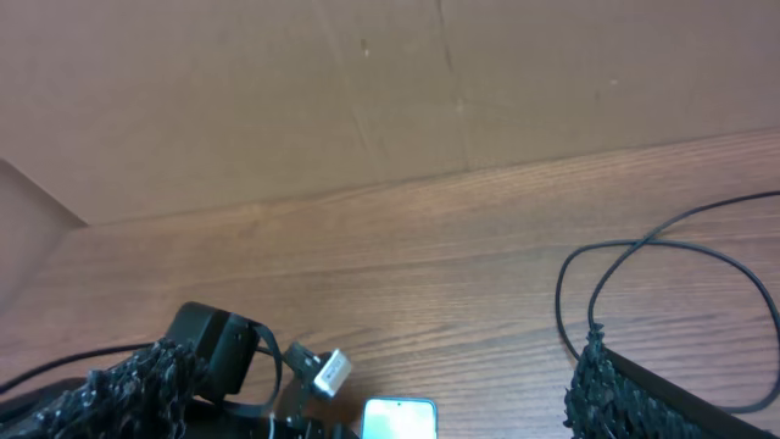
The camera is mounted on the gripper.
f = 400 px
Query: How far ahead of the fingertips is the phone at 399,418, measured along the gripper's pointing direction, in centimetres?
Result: 22 cm more.
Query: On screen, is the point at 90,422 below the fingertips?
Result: Yes.
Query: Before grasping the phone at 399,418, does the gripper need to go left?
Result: no
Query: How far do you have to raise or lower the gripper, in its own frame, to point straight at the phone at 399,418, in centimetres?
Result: The gripper should go 30 cm down.
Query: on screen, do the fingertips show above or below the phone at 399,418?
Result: In the picture, the fingertips are above the phone at 399,418.
